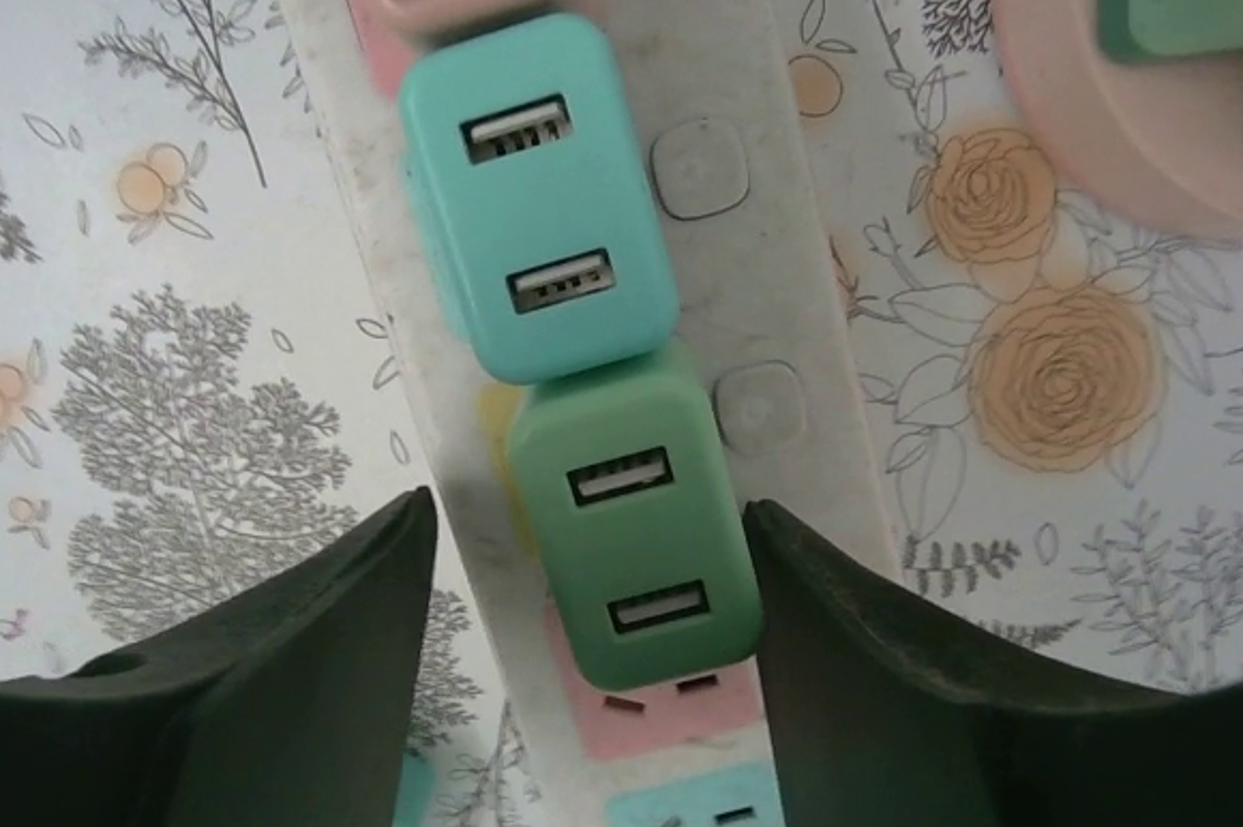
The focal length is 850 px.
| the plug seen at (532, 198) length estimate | 3.9 cm |
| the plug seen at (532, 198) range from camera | 9.7 cm |
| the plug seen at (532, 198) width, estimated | 2.7 cm |
